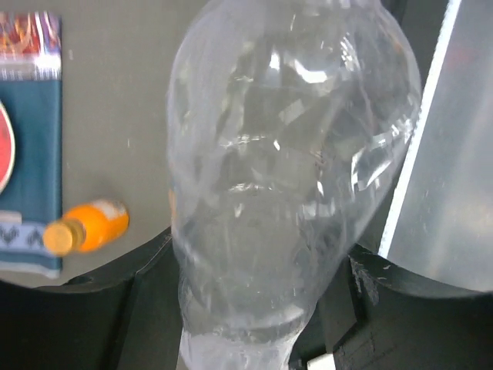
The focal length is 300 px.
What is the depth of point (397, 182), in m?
0.42
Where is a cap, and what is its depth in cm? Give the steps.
Pixel: (64, 238)
Edge pixels: (56, 221), (71, 251)
Apparent span = sqrt((71 - 56)**2 + (251 - 221)**2) = 34 px
Physical span ~ 4.0 cm
Distance from the camera = focal length * physical span / apparent span = 300 * 4.0 / 34 = 35.3 cm
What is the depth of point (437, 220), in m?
0.42
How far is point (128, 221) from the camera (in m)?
0.47
